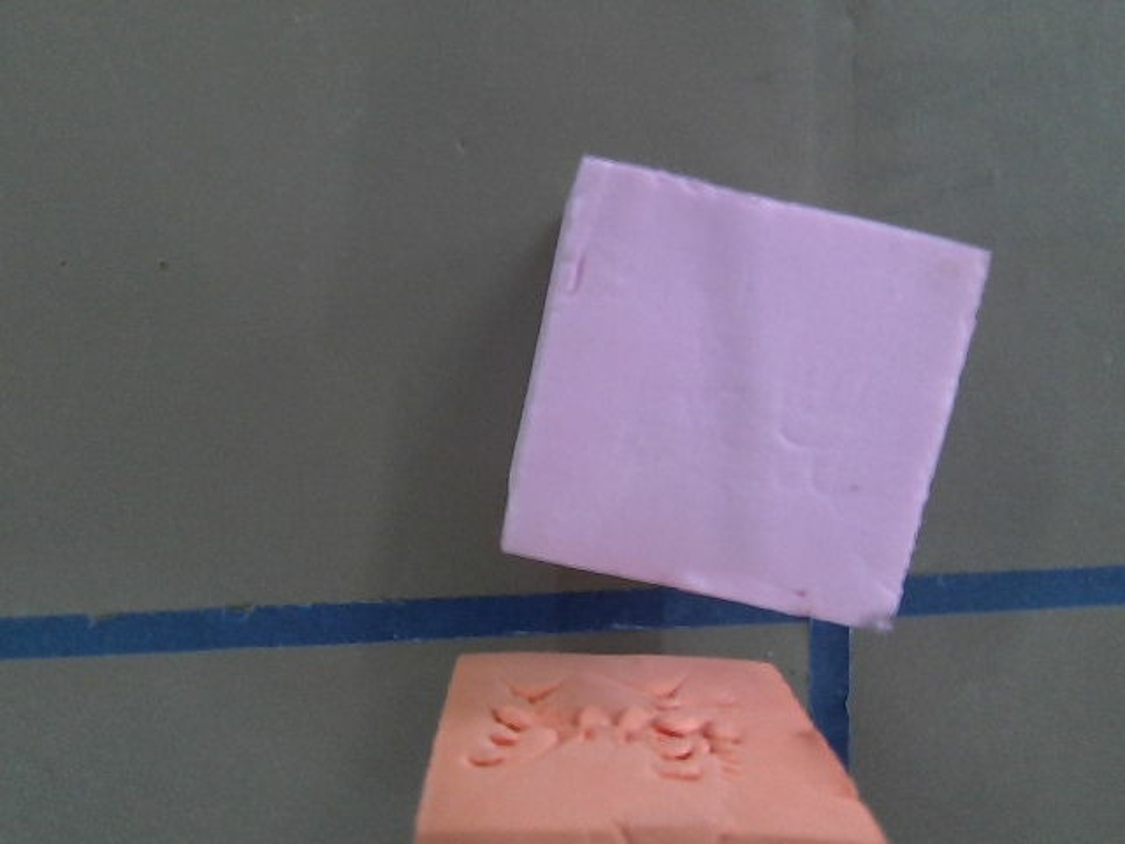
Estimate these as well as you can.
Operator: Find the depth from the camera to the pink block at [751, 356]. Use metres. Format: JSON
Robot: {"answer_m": 0.119}
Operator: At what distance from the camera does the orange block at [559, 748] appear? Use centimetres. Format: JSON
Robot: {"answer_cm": 12.0}
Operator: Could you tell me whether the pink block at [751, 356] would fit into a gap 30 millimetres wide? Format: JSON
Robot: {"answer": false}
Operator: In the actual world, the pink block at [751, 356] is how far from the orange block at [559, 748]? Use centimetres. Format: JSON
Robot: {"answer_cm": 6.4}
